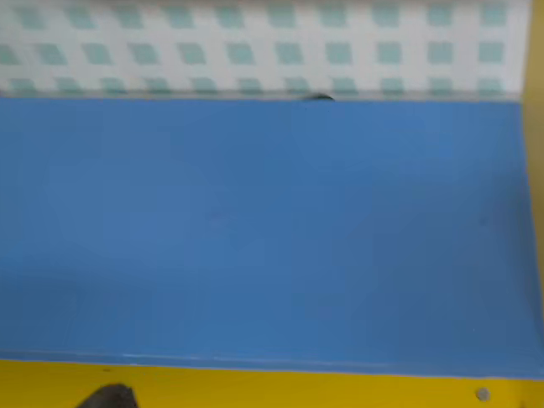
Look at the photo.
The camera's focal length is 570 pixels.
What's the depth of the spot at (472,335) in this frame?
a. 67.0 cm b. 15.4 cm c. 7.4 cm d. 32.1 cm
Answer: d.
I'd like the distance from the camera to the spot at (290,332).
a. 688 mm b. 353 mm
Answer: b.
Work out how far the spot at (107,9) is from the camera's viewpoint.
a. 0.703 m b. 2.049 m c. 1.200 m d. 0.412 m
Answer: a.
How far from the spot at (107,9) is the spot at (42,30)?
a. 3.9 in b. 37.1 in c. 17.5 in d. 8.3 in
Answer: a.
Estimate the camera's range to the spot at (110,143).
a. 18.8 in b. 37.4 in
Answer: a.
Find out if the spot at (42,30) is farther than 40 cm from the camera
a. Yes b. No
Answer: a.
